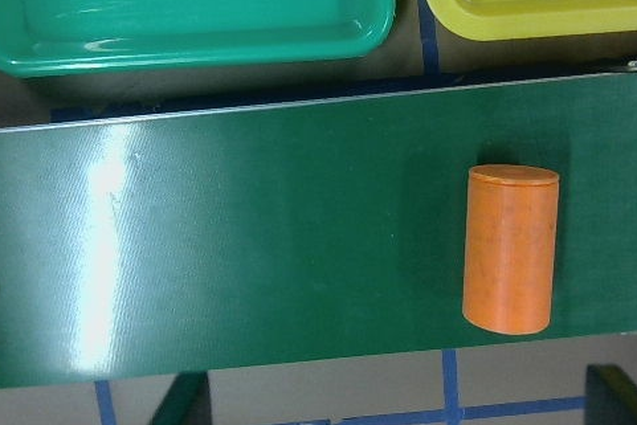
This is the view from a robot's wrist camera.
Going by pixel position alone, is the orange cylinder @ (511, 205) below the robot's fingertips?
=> No
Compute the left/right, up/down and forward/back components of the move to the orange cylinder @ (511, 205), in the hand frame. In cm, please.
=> Right by 7.0 cm, up by 2.1 cm and forward by 15.4 cm
